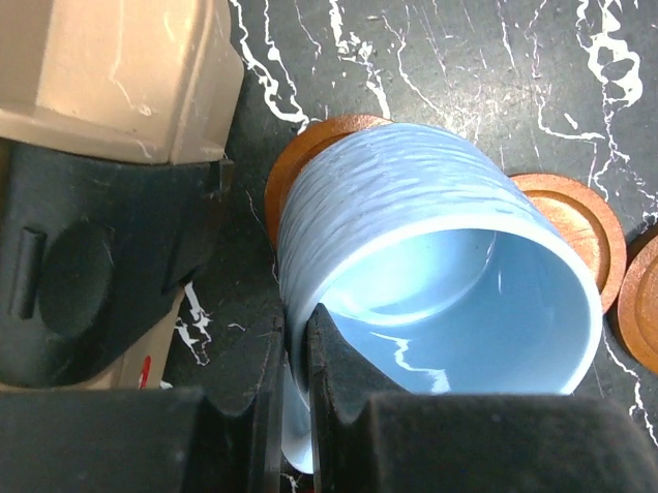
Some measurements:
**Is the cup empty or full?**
Empty

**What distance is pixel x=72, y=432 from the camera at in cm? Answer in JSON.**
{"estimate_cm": 3.0}

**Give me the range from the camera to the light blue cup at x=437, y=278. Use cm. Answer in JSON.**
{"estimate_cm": 18.5}

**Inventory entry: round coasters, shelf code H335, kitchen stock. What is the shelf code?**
H335

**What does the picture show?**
A gripper is at a light blue cup on a dark marbled surface, with round brown coasters and a beige and black object nearby.

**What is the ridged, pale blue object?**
It is a cup with a textured outside and a smooth inside.

